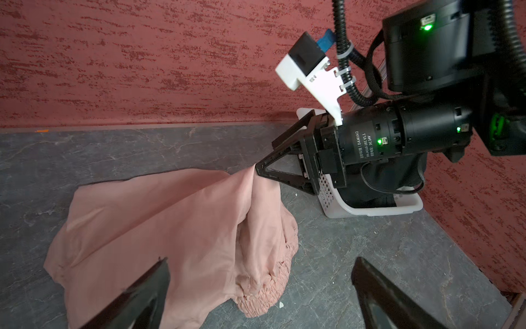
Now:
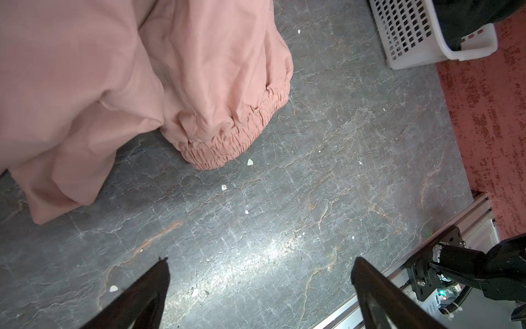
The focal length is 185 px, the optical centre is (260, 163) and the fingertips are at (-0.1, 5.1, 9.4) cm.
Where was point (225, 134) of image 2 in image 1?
[266, 287]
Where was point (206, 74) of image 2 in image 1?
[256, 256]
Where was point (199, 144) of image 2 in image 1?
[251, 296]
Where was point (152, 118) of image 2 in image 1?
[230, 293]
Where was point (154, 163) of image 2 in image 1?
[216, 319]
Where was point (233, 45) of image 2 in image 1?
[267, 240]
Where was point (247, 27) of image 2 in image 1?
[273, 232]
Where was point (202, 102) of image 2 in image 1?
[254, 271]
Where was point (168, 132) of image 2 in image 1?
[234, 295]
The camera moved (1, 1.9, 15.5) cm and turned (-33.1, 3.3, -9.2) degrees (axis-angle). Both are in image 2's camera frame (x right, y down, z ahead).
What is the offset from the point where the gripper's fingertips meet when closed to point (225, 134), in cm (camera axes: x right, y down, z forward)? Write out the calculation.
In image 1: (266, 287)
Lens distortion: small, but non-square pixels can throw off triangulation
Estimated depth ≈ 18.6 cm
Right of the camera ≈ -3.6 cm
Down from the camera ≈ -2.7 cm
From the fingertips = (right, down, depth) - fingertips = (-3.6, -2.7, 18.6) - (-0.1, 5.1, 9.4) = (-3.5, -7.8, 9.2) cm
Between the fingers? no
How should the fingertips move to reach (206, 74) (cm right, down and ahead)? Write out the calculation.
In image 1: (256, 256)
Lens distortion: small, but non-square pixels can throw off triangulation
Estimated depth ≈ 12.9 cm
Right of the camera ≈ -3.8 cm
Down from the camera ≈ -5.8 cm
From the fingertips = (right, down, depth) - fingertips = (-3.8, -5.8, 12.9) - (-0.1, 5.1, 9.4) = (-3.7, -10.9, 3.5) cm
Between the fingers? no
